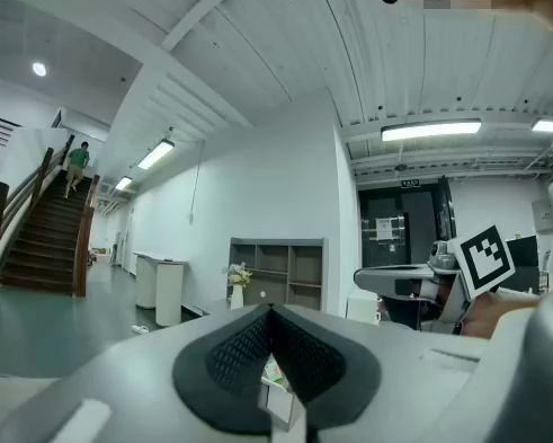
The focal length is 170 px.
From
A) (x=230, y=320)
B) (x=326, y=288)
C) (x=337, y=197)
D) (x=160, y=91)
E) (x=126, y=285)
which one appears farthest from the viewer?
(x=126, y=285)

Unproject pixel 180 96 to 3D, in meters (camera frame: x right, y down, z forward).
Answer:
(-1.108, -1.478, 1.555)

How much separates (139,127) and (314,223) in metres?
2.90

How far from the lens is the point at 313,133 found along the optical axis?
57.12 inches

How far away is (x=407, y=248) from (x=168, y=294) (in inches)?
157.33

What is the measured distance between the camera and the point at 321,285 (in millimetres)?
1060

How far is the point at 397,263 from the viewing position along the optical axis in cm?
295.5

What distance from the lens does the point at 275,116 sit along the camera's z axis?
174.5 cm

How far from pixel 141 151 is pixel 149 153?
2.841 ft

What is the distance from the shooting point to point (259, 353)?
0.09 meters

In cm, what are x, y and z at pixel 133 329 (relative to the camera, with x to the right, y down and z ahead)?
(-139.5, 107.4, 118.1)

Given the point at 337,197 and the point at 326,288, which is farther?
the point at 337,197

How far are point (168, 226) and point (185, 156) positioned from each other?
129.5 centimetres

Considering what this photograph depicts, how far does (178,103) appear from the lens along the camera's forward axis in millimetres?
1657

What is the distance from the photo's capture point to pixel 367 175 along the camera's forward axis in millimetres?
3142

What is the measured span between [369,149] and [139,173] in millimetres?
5059

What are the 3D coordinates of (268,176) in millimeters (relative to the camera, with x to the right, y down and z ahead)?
(-75, -439, 1617)

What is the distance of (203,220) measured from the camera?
204.0 cm

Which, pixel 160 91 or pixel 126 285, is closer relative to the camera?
pixel 160 91

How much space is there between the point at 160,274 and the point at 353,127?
2.89m

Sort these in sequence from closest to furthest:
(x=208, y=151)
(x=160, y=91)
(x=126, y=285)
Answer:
(x=160, y=91) → (x=208, y=151) → (x=126, y=285)

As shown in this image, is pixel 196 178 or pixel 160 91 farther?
pixel 196 178

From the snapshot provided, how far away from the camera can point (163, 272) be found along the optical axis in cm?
155.4
